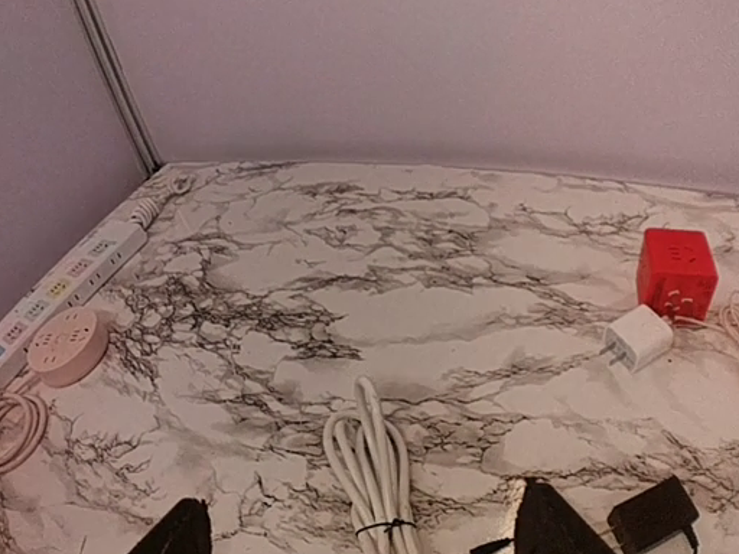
Give an estimate of the distance between the spot at pixel (x=391, y=277) and the spot at pixel (x=169, y=103). (in millimetres) A rough figure will do. Just the number.
564
Give an estimate of the distance between the spot at pixel (x=72, y=391) and the spot at pixel (x=413, y=284). (in millimetres) A rough figure will do. Just the number.
377
Give an estimate of the distance between the spot at pixel (x=656, y=344) and the spot at pixel (x=64, y=328). (in millimetres) A rough figure will do. Just the number.
593
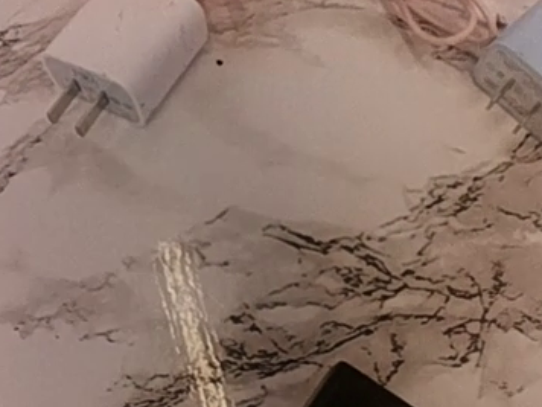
Give an estimate of the distance between the spot at pixel (x=462, y=403) and the spot at pixel (x=451, y=194). (in millimetres) A rough figure will do. Just the number.
68
Give an estimate of the distance between the spot at pixel (x=507, y=302) and the spot at pixel (x=541, y=8). (in millimetres) A rough figure will do. Just the number.
111
Give an estimate of the distance between the spot at pixel (x=337, y=75) and the spot at pixel (x=401, y=230). (in millimetres) A rough figure will do. Just the number.
63
